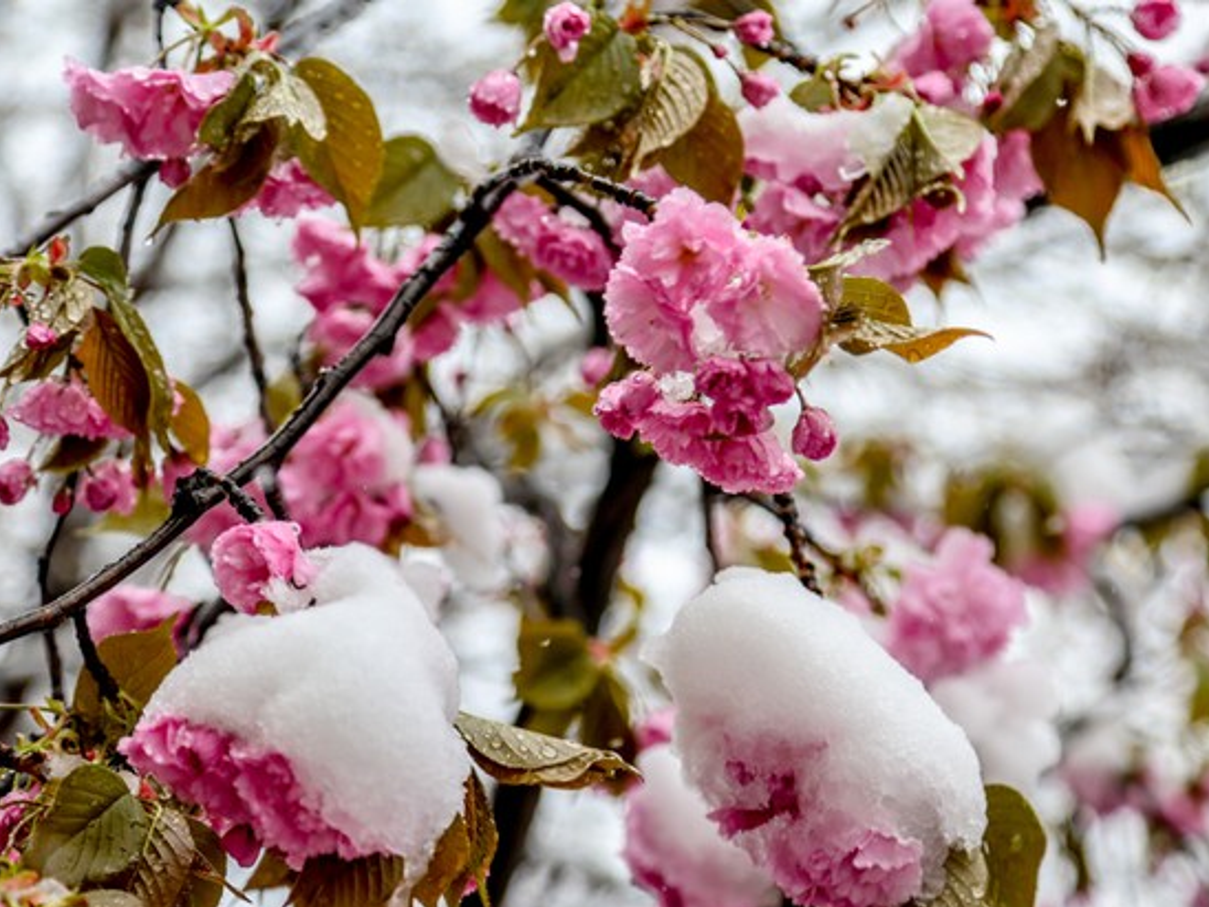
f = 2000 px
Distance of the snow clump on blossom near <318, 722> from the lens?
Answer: approx. 0.416 m
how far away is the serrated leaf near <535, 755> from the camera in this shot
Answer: approx. 0.444 m
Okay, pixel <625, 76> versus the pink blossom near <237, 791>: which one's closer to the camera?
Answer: the pink blossom near <237, 791>
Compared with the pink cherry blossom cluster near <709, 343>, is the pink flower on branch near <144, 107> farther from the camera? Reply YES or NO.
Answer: YES
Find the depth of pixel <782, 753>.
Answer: approx. 0.474 m
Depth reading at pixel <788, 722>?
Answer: approx. 0.472 m
